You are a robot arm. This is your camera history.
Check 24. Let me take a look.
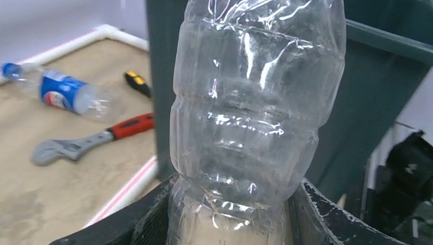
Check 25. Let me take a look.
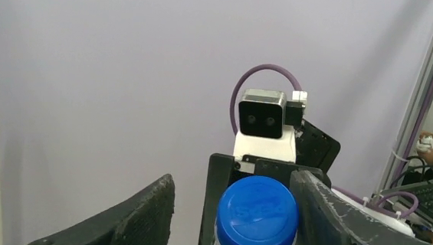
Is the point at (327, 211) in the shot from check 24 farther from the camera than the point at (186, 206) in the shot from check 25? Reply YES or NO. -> NO
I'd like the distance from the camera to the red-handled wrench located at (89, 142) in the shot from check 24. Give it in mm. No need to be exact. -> 583
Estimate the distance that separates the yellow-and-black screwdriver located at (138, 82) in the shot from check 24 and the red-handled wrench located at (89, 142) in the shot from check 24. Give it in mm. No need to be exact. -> 191
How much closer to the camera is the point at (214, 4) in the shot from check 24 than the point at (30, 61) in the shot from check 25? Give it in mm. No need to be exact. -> 614
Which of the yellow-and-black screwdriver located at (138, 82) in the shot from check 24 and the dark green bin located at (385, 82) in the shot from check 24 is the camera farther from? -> yellow-and-black screwdriver
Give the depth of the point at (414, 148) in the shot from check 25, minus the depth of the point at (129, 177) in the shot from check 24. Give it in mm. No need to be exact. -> 118
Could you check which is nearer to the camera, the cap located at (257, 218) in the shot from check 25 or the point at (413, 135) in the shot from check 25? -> cap located at (257, 218) in the shot from check 25
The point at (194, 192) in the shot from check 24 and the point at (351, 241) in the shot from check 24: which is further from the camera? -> point at (194, 192) in the shot from check 24
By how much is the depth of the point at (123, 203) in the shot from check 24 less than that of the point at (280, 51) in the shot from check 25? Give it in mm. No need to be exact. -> 173
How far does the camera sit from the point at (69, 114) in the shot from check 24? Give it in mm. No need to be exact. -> 652
